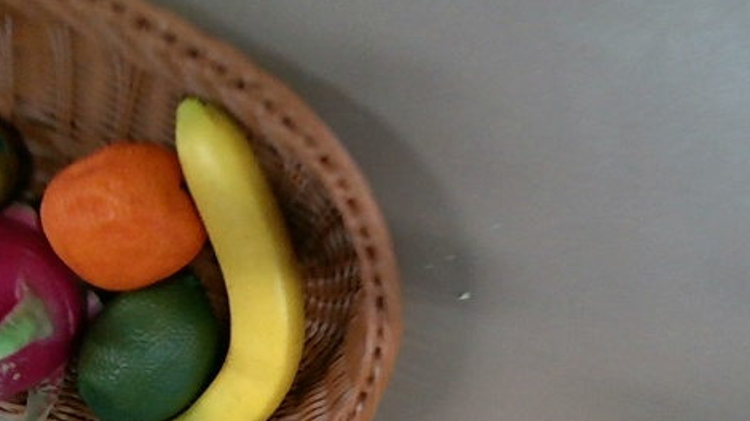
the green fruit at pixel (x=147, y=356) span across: 7.4 centimeters.
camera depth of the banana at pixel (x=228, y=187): 29.1 centimeters.
